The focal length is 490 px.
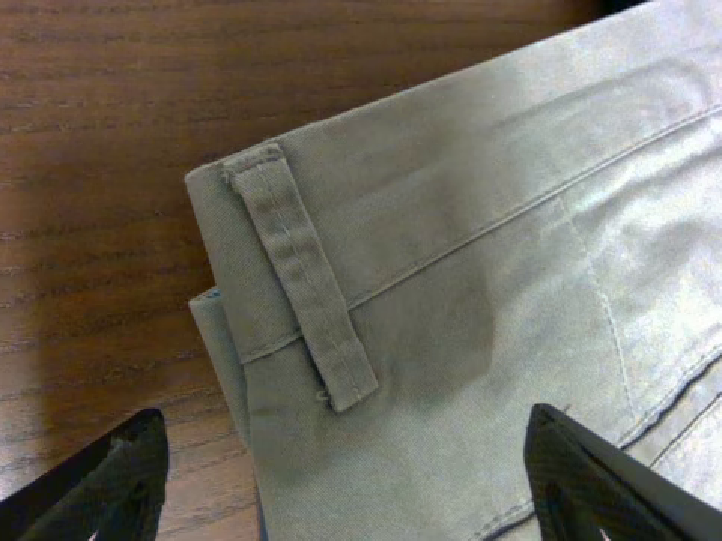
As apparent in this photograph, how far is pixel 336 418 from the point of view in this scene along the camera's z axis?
3.86 inches

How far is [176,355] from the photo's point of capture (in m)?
0.109

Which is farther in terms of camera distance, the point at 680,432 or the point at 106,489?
the point at 680,432

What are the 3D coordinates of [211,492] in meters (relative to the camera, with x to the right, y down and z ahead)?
(-0.035, 0.053, 0.114)

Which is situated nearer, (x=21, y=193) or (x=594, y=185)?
(x=21, y=193)

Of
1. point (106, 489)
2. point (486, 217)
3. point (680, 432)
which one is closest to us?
point (106, 489)

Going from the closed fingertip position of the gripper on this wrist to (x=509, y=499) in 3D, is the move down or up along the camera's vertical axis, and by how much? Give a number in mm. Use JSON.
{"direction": "down", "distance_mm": 22}

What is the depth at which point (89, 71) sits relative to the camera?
98 millimetres

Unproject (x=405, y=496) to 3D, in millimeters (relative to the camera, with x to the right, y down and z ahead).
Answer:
(10, 49, 106)

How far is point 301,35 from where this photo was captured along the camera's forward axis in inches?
4.68

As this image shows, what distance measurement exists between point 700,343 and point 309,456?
0.122 meters

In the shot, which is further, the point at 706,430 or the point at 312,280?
the point at 706,430

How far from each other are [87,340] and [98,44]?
2.44 inches

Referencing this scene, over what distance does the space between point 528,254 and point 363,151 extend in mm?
49

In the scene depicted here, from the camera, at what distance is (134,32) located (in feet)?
0.334

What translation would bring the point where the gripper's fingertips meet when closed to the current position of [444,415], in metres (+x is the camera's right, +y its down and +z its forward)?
(0.022, -0.002, 0.016)

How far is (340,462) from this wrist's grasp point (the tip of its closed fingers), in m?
0.006

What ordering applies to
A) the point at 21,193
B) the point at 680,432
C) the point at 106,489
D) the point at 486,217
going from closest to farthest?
the point at 106,489 → the point at 21,193 → the point at 486,217 → the point at 680,432

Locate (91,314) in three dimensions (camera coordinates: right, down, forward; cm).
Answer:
(-5.7, 0.9, 10.0)

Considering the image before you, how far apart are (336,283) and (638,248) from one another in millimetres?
89

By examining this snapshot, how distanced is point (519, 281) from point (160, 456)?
0.087 meters

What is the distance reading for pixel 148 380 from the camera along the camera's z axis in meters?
0.106

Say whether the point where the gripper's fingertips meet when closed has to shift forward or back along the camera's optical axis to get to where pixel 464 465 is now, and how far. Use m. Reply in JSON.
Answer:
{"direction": "forward", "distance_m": 0.019}

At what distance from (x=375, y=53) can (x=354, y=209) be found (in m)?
0.053

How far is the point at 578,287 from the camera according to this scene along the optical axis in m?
0.127

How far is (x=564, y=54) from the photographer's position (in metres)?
0.123

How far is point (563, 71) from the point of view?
123mm
